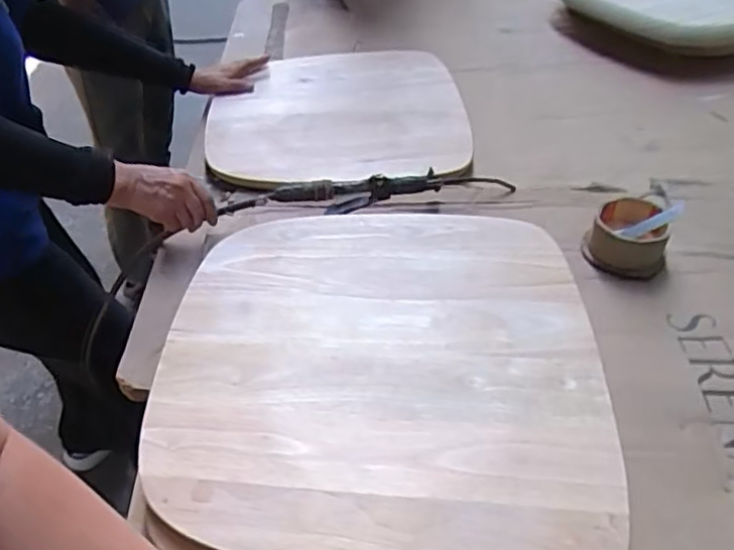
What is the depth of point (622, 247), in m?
0.729
